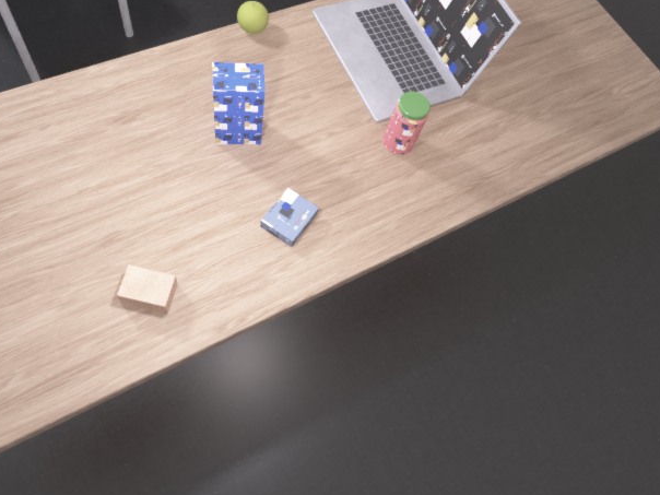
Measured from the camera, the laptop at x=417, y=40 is 5 feet away.
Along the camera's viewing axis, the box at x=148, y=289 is 3 feet out.
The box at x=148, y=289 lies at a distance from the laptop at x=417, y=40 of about 3 feet.
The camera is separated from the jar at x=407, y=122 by 4 feet.
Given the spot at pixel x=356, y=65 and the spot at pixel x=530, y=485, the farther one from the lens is the spot at pixel x=530, y=485.
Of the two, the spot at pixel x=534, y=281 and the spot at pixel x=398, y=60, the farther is the spot at pixel x=534, y=281.
